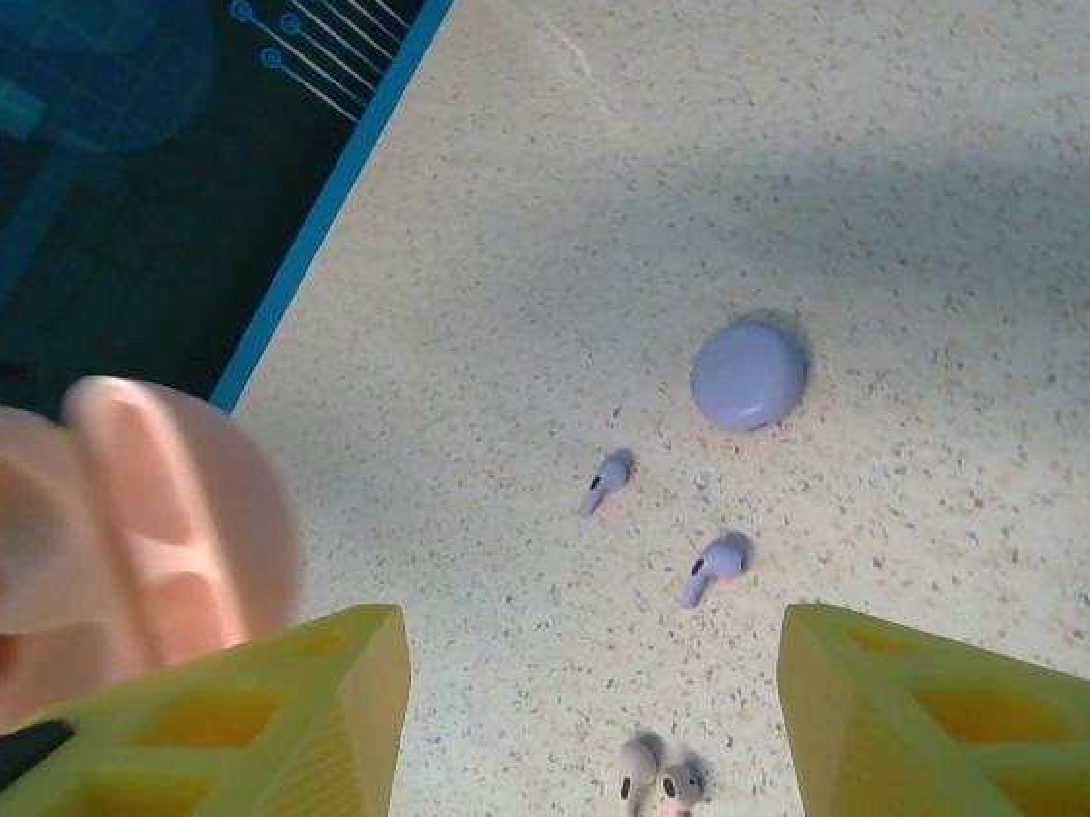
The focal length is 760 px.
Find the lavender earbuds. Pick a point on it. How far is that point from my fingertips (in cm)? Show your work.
Where the fingertips would meet: at (592, 641), depth ≈ 9.3 cm
Lavender earbuds: at (712, 565), depth ≈ 30.2 cm
Ahead = object depth − fingertip depth = 30.2 − 9.3 = 20.9 cm
Right of the fingertips ≈ 5.1 cm
Down from the fingertips ≈ 4.7 cm
Distance = √(ahead² + right² + down²) = √(20.9² + 5.1² + 4.7²) = 22.0 cm
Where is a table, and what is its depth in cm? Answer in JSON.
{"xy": [891, 119], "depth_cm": 34.8}
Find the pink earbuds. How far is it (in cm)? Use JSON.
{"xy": [635, 771], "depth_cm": 29.4}
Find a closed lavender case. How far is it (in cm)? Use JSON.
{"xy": [751, 371], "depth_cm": 31.7}
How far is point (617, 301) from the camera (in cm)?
40.9
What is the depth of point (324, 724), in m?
0.066
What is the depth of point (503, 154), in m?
0.541
